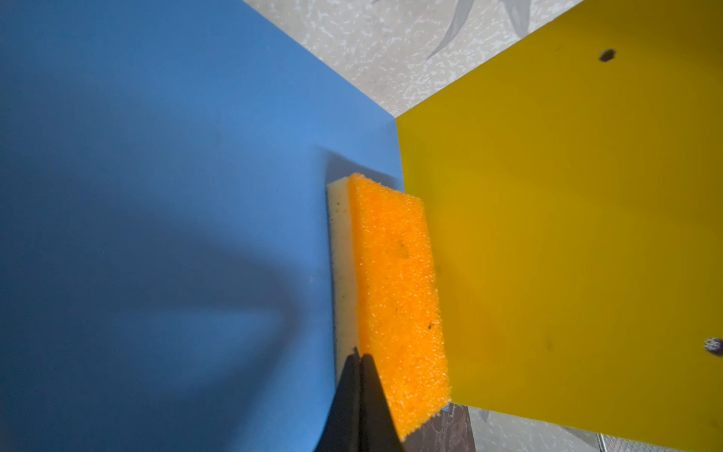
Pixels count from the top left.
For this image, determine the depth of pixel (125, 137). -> 8.0 cm
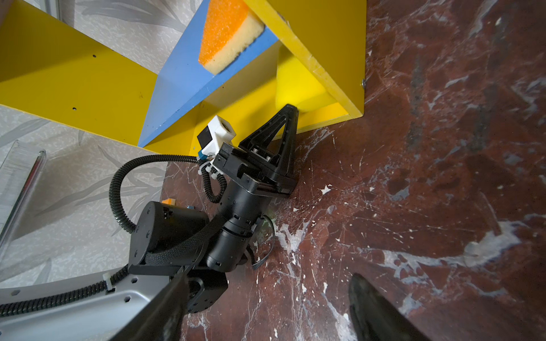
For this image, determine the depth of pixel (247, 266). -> 30.1 cm
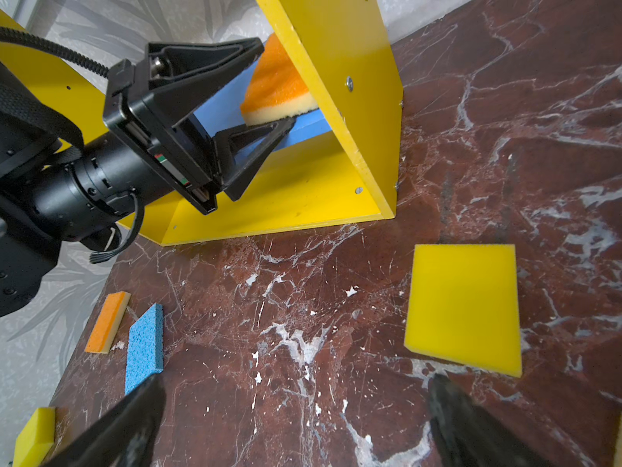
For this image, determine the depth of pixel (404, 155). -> 33.2 cm
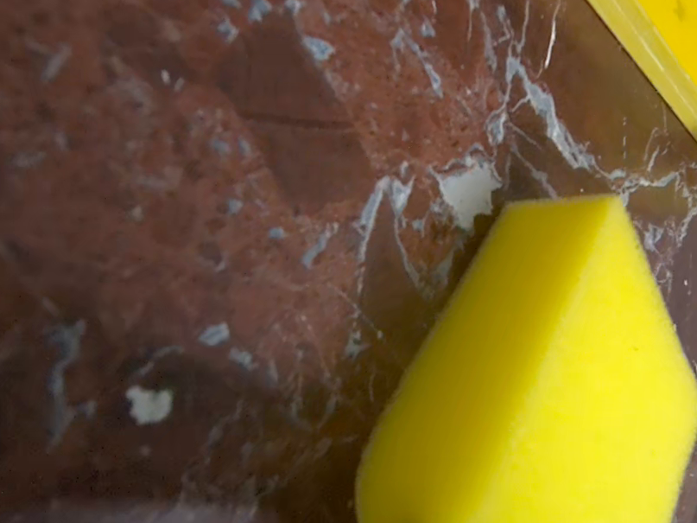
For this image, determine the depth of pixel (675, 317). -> 20.3 cm
